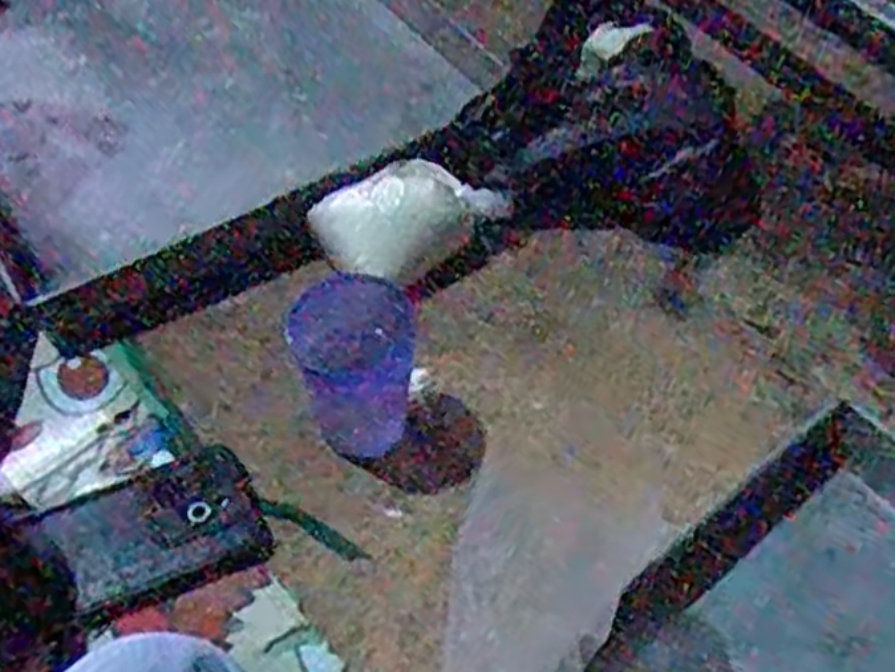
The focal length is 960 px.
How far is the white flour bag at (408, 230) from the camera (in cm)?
71.3
